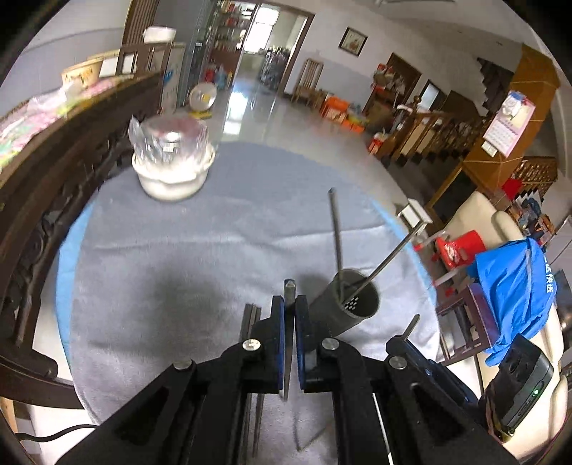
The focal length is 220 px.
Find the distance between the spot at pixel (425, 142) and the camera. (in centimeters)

Around 255.8 centimeters.

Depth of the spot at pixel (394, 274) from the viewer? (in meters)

Around 0.494 meters.

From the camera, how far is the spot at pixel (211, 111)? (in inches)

Around 90.9 inches.

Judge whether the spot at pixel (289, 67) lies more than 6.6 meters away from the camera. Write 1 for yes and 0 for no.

0

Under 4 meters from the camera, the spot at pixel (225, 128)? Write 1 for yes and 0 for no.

1

